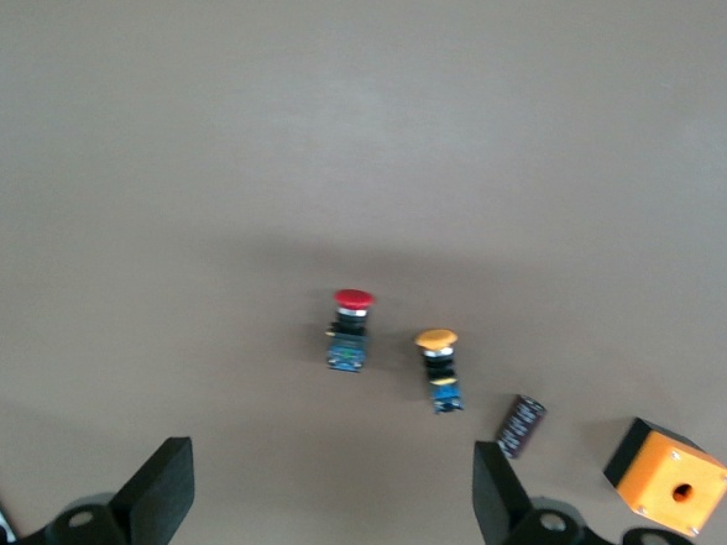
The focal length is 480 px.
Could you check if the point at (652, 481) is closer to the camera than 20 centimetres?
Nope.
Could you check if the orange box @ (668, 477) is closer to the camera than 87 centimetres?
Yep.
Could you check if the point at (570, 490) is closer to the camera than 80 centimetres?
Yep.
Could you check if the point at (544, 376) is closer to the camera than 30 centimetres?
Nope.
